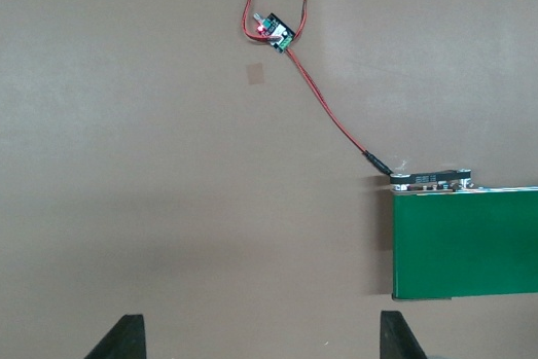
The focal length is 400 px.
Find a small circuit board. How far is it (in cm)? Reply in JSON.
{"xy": [272, 27], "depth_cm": 57.2}
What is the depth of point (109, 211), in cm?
61.3
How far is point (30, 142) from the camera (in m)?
0.600
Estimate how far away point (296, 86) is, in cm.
59.1
